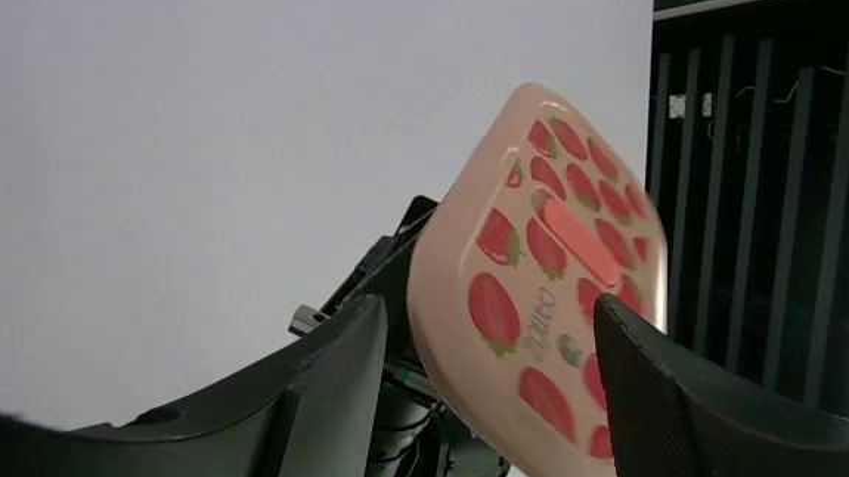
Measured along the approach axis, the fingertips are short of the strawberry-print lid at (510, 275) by 0.02 metres.
